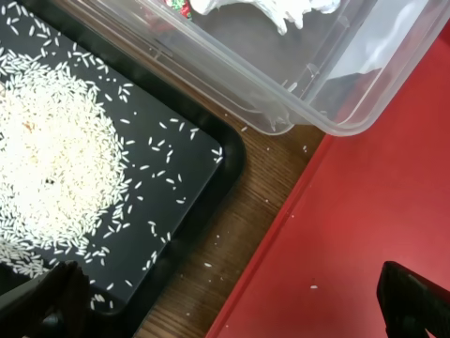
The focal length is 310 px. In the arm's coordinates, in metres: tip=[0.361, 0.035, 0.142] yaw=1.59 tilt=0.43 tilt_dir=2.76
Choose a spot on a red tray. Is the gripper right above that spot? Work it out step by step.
Red tray: at (382, 188)
Spot straight below the gripper: (198, 199)
Gap right in the image ≈ 0.163 m
Gap up in the image ≈ 0.006 m
Image right, in the arm's axes = (cos(yaw), sin(yaw)) = (cos(1.59), sin(1.59)) = (-0.019, 1.000)
Image up, in the arm's axes = (-sin(yaw), cos(yaw)) = (-1.000, -0.019)
Move = gap right × image right + gap up × image up = 0.163 × (-0.019, 1.000) + 0.006 × (-1.000, -0.019) = (-0.009, 0.163) m
Target = tip + move = (0.361, 0.035) + (-0.009, 0.163) = (0.352, 0.198) m
Length of the move = √((-0.009)² + 0.163²) = 0.163 m
Lined up (within 0.02 m)? 0.163 ≥ 0.02, so no
